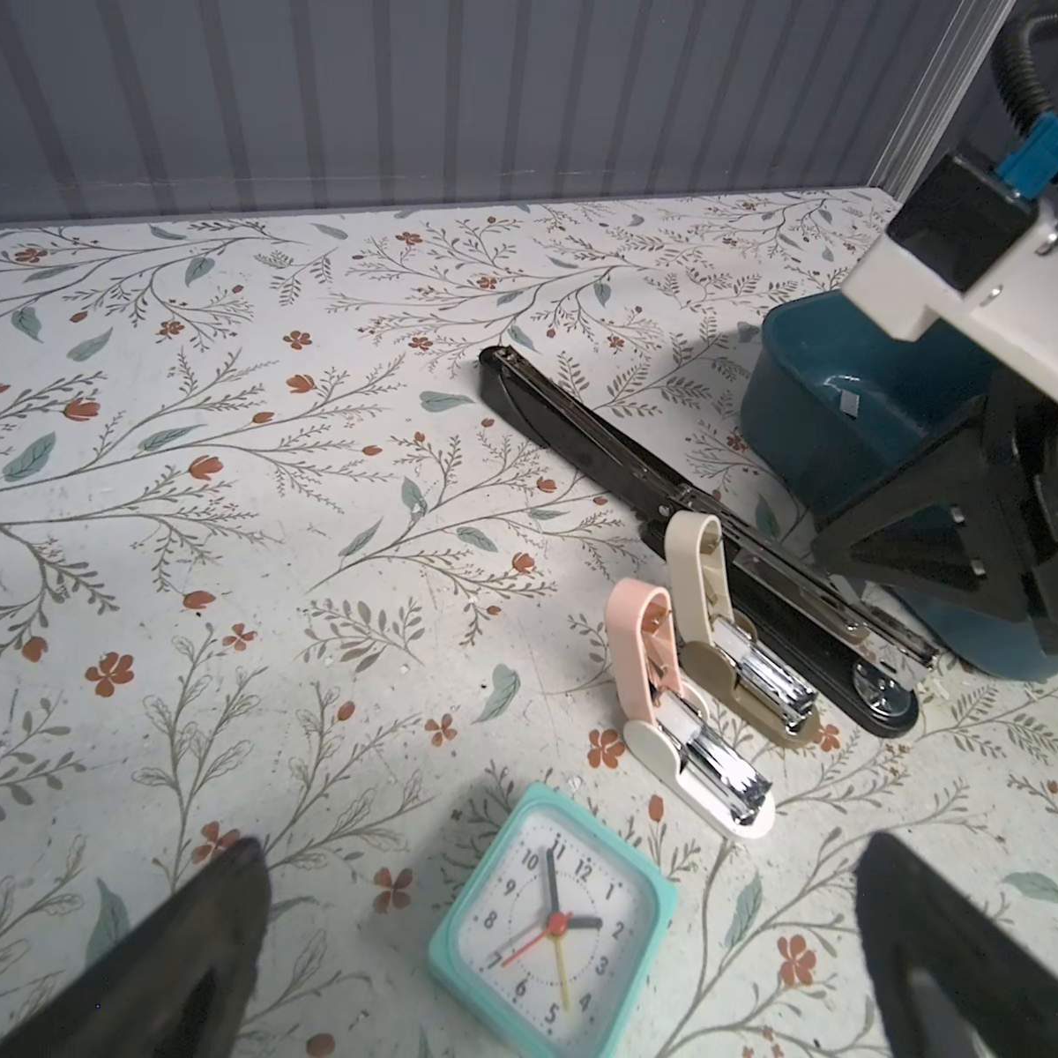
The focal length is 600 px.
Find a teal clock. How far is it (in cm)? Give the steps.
Pixel: (551, 931)
Edge pixels: (470, 877), (641, 987)
Apparent size = sqrt((641 - 470)^2 + (987 - 877)^2) = 203 px
Actual size: about 5.9 cm
Depth = focal length * actual size / apparent size = 600 * 5.9 / 203 = 17.4 cm
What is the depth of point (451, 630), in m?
0.270
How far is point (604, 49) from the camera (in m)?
0.520
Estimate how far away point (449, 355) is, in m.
0.387
